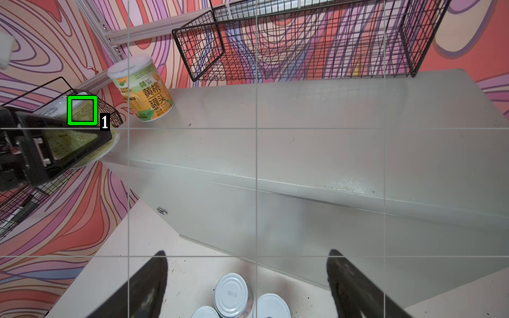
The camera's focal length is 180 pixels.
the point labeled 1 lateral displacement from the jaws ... 21 centimetres to the left
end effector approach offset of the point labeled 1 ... 18 centimetres
